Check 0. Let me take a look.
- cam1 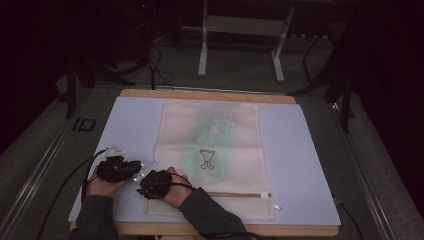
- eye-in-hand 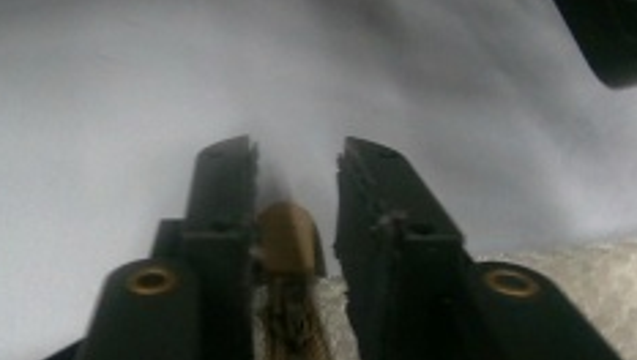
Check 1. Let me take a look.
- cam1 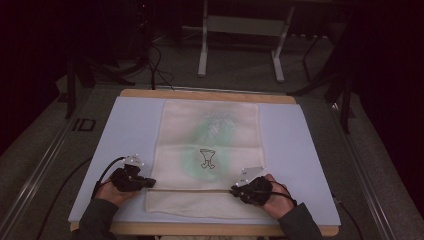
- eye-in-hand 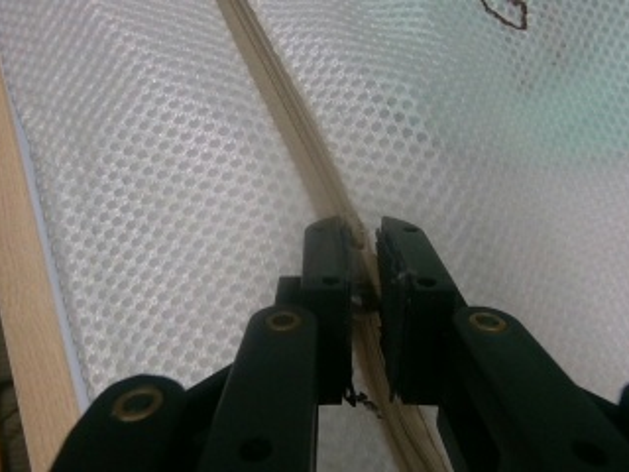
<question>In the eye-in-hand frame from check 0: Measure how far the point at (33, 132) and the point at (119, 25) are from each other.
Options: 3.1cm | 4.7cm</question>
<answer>3.1cm</answer>
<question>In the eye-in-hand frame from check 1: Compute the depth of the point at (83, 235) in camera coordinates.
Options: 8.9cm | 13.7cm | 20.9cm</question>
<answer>13.7cm</answer>
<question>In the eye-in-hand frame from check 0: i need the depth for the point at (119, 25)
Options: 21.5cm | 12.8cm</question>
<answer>12.8cm</answer>
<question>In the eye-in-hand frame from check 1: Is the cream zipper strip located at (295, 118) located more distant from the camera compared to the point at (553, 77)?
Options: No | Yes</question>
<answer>No</answer>
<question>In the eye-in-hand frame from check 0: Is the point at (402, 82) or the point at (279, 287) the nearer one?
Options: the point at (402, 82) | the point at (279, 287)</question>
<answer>the point at (279, 287)</answer>
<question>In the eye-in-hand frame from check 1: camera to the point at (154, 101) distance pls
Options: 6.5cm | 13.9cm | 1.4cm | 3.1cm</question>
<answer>13.9cm</answer>
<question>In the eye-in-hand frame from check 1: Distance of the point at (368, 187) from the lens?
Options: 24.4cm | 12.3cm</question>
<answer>12.3cm</answer>
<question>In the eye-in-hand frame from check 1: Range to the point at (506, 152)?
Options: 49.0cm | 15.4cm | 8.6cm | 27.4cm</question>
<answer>15.4cm</answer>
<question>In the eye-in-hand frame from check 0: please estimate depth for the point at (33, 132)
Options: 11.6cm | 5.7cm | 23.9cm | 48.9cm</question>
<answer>11.6cm</answer>
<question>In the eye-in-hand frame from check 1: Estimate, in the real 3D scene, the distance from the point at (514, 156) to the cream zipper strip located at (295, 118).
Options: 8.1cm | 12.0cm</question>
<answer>8.1cm</answer>
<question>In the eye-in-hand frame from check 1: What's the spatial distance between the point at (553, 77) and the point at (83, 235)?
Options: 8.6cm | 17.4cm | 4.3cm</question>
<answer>17.4cm</answer>
